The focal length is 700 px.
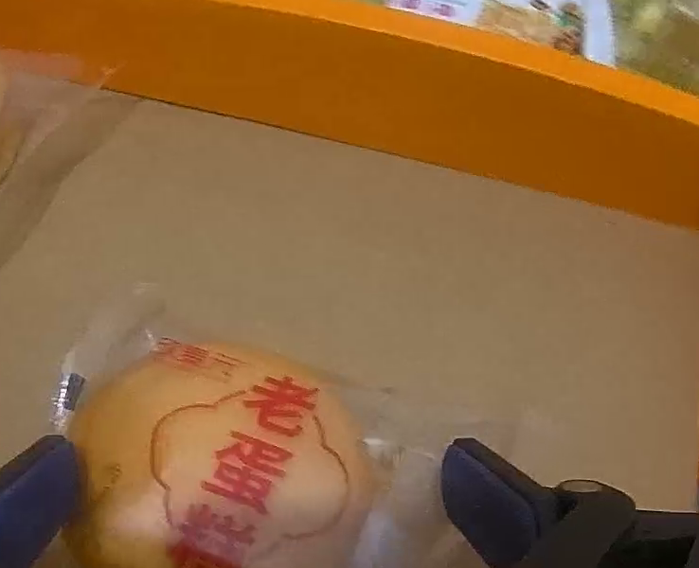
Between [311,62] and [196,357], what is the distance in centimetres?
13.0

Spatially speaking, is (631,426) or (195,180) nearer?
(631,426)

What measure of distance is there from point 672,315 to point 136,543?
0.18 meters

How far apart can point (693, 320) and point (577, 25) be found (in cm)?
12.6

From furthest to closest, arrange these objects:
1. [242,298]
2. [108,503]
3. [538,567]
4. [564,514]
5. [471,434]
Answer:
[242,298] → [471,434] → [108,503] → [564,514] → [538,567]

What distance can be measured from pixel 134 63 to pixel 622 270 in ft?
0.64

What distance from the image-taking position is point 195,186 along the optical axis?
0.799ft

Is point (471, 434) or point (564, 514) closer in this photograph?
point (564, 514)

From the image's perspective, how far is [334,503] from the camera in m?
0.13

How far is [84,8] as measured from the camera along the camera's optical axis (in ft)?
0.80

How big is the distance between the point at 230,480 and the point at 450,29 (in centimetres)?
16.4

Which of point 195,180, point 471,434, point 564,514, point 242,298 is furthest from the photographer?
point 195,180

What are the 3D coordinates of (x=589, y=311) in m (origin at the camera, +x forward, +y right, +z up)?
(0.223, 0.079, -0.009)

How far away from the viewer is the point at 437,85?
0.745ft

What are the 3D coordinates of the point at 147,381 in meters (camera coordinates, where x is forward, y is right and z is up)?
(0.136, -0.040, -0.019)

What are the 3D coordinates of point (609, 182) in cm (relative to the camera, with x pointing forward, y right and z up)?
(23.7, 9.2, 3.5)

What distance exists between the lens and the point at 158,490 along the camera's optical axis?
0.12 meters

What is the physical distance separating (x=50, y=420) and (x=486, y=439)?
0.417 ft

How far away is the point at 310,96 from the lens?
24.4cm

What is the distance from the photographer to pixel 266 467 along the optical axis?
0.413 feet

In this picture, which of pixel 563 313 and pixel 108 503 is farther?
pixel 563 313

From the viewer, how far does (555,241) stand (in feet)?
0.78

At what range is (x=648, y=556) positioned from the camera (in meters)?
0.09
